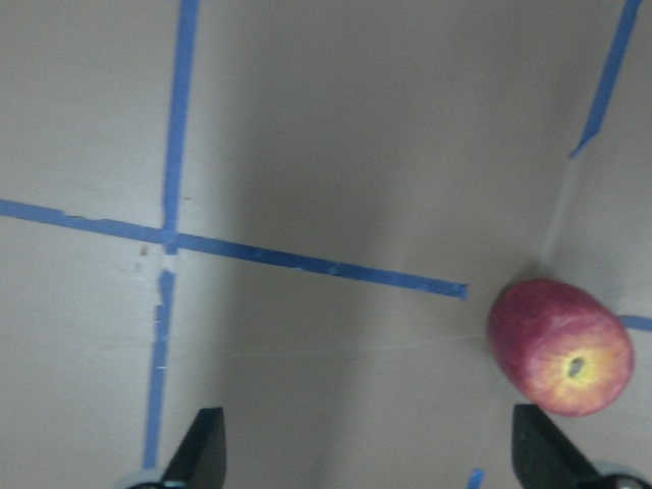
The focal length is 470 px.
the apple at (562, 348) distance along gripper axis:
119 millimeters
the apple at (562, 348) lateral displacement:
Right: 125 millimeters
